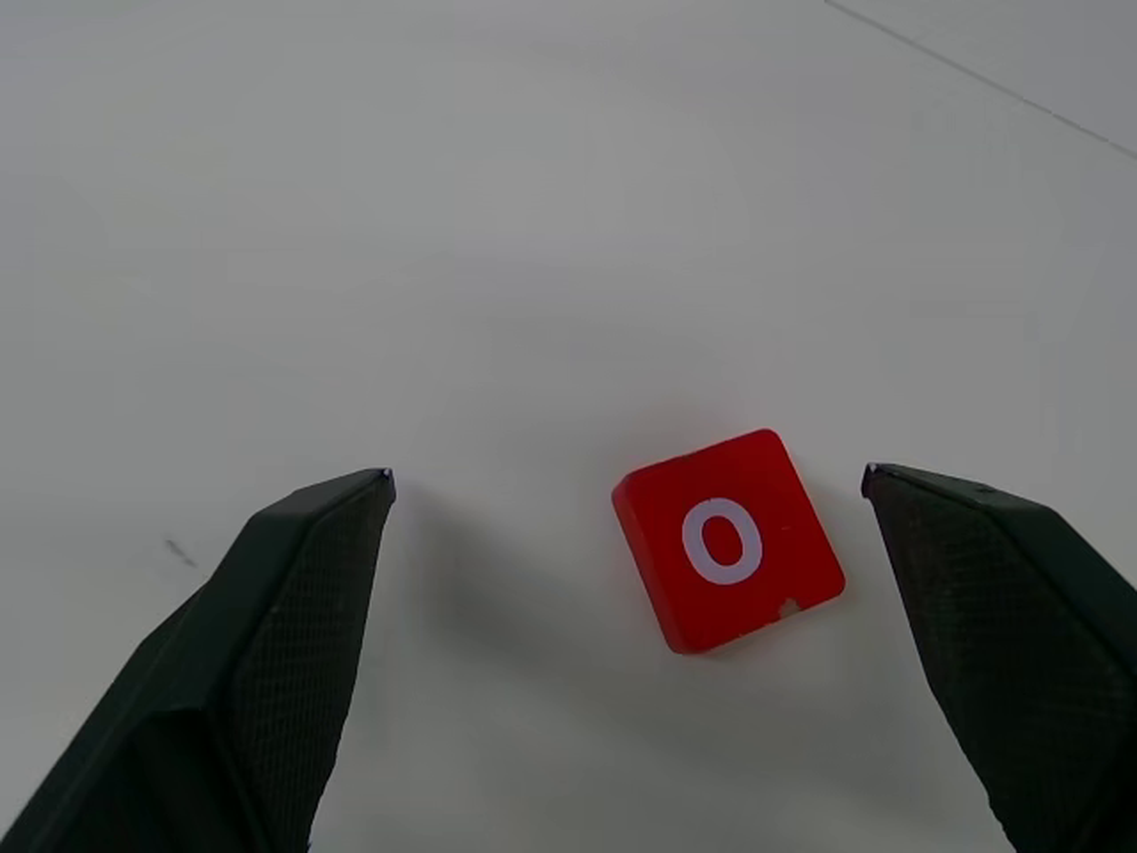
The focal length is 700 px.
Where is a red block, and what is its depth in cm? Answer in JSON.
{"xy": [732, 551], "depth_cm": 11.7}
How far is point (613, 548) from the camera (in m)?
0.124
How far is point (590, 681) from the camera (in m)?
0.116
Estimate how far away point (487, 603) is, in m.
0.118
